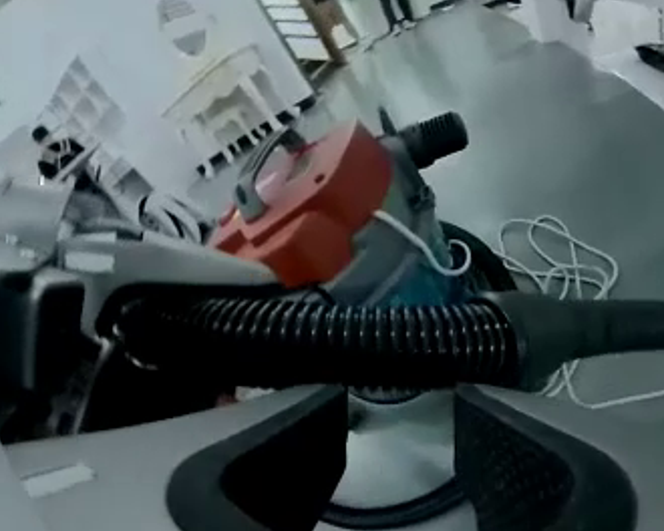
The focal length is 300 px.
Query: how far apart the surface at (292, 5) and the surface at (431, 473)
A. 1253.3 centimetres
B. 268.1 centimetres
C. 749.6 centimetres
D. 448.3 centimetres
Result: D. 448.3 centimetres
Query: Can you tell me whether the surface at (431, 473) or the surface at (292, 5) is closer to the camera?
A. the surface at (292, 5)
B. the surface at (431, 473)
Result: B. the surface at (431, 473)
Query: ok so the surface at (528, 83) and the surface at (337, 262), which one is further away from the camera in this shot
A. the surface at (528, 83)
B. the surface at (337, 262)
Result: A. the surface at (528, 83)
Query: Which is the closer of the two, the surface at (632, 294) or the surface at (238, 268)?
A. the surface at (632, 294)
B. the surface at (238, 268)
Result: B. the surface at (238, 268)
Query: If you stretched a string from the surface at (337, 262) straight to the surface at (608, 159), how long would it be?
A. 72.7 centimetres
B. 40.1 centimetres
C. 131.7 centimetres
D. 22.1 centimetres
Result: A. 72.7 centimetres
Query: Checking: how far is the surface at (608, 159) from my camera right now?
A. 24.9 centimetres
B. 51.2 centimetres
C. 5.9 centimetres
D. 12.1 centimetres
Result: B. 51.2 centimetres
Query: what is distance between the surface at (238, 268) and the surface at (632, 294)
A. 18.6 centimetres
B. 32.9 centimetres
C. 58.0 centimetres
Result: C. 58.0 centimetres
